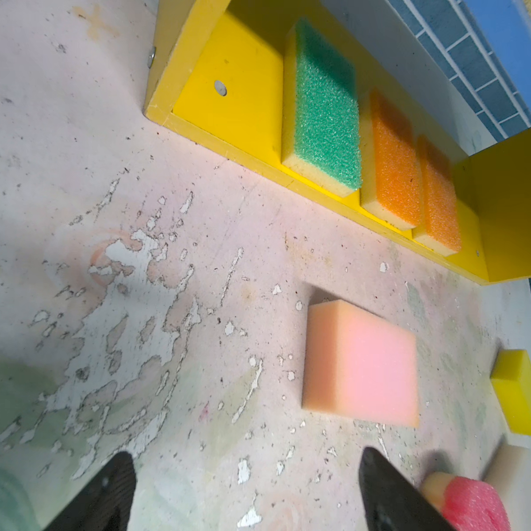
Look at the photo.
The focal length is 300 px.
Q1. Dragging the orange-topped sponge at 389,155 to the right in the image: toward the centre or away from the centre?
A1. Away from the centre.

Q2. With x growing to the right, is centre_x minus the orange-topped sponge at 389,155's x less than zero?
A2. Yes.

